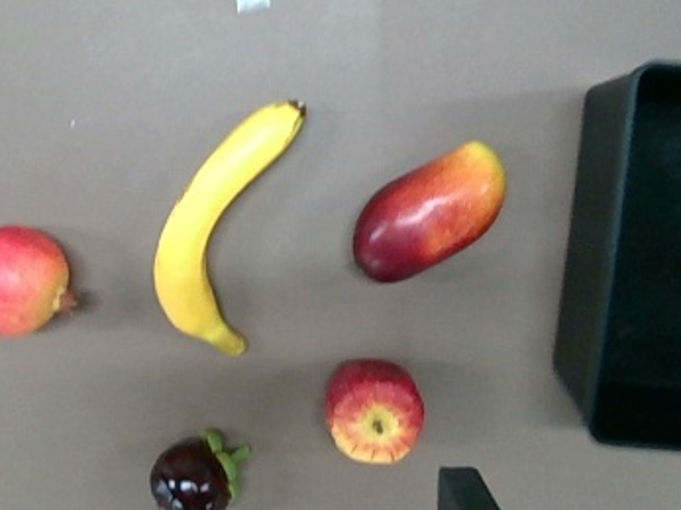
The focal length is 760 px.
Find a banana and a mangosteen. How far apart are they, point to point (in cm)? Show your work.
Banana: at (185, 242), depth: about 53.0 cm
Mangosteen: at (195, 481), depth: about 53.6 cm
Gap across the image: about 17.0 cm
Depth gap = 53.6 - 53.0 = 0.6 cm
Total distance = sqrt(gap across the image^2 + depth gap^2) = sqrt(17.0^2 + 0.6^2) = 17.0 cm
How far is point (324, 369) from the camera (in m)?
0.576
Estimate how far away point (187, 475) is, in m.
0.537
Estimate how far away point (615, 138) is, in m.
0.462
